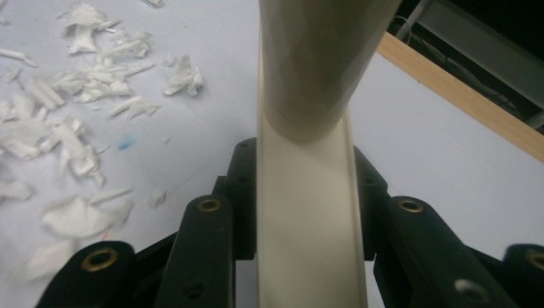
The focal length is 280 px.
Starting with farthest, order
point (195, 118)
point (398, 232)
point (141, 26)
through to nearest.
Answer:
point (141, 26)
point (195, 118)
point (398, 232)

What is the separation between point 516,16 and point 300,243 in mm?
1583

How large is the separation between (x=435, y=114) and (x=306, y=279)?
27.5cm

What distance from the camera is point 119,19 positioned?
0.243 m

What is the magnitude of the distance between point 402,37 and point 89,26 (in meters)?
1.514

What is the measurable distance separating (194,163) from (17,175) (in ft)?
0.315

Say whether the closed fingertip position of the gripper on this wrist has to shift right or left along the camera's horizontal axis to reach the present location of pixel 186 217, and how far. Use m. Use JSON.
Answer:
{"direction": "left", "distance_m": 0.030}

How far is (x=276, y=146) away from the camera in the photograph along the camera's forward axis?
0.285ft

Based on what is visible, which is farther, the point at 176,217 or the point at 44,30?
the point at 44,30

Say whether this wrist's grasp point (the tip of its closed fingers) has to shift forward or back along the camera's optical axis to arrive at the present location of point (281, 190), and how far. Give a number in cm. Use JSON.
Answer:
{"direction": "back", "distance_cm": 3.3}

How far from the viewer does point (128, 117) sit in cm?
19.3

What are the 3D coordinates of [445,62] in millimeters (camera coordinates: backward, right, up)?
(-1408, 886, 466)

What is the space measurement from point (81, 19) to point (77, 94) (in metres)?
0.084

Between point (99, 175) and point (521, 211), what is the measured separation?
330 millimetres

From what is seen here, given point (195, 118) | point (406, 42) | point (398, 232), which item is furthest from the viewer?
point (406, 42)

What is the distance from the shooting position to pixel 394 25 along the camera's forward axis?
1440 mm

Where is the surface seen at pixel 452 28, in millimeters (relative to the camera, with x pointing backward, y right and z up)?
(-1291, 843, 583)

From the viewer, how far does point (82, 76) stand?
20.1 cm

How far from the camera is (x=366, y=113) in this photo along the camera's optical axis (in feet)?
0.844

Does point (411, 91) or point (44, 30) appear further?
point (411, 91)

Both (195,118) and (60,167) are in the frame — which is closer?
(60,167)

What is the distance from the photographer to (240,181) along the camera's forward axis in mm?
84

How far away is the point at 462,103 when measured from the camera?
1.083ft

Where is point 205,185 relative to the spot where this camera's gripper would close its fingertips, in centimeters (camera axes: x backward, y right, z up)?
(-6.8, -5.1, -1.4)

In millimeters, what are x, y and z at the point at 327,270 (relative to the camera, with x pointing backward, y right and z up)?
(-69, 14, -29)

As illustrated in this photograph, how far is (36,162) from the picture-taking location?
16.1 cm

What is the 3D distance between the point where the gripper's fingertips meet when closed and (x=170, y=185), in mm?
96
